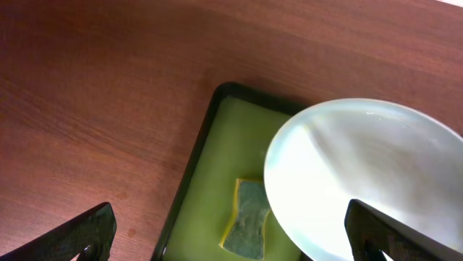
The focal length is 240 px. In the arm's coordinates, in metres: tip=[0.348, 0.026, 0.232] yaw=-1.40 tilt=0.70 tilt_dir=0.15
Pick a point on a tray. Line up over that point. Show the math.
Tray: at (248, 113)
Going straight down, the gripper lands at: (227, 197)
Gap right in the image ≈ 0.030 m
Gap up in the image ≈ 0.122 m
Image right, in the arm's axes = (cos(yaw), sin(yaw)) = (cos(-1.40), sin(-1.40)) = (0.170, -0.985)
Image up, in the arm's axes = (-sin(yaw), cos(yaw)) = (0.985, 0.170)
Move = gap right × image right + gap up × image up = 0.030 × (0.170, -0.985) + 0.122 × (0.985, 0.170) = (0.125, -0.009) m
Goal = tip + move = (0.348, 0.026) + (0.125, -0.009) = (0.473, 0.017) m
Distance to move = √(0.125² + (-0.009)²) = 0.125 m
Lined up already (within 0.02 m)? 0.125 ≥ 0.02, so no
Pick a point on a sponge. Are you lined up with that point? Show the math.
Sponge: at (243, 238)
Going straight down, the gripper lands at: (227, 197)
Gap right in the image ≈ 0.021 m
Gap up in the image ≈ -0.049 m
Image right, in the arm's axes = (cos(yaw), sin(yaw)) = (cos(-1.40), sin(-1.40)) = (0.170, -0.985)
Image up, in the arm's axes = (-sin(yaw), cos(yaw)) = (0.985, 0.170)
Move = gap right × image right + gap up × image up = 0.021 × (0.170, -0.985) + (-0.049) × (0.985, 0.170) = (-0.045, -0.029) m
Goal = tip + move = (0.348, 0.026) + (-0.045, -0.029) = (0.303, -0.003) m
Distance to move = √((-0.045)² + (-0.029)²) = 0.054 m
Lined up (within 0.02 m)? 0.054 ≥ 0.02, so no
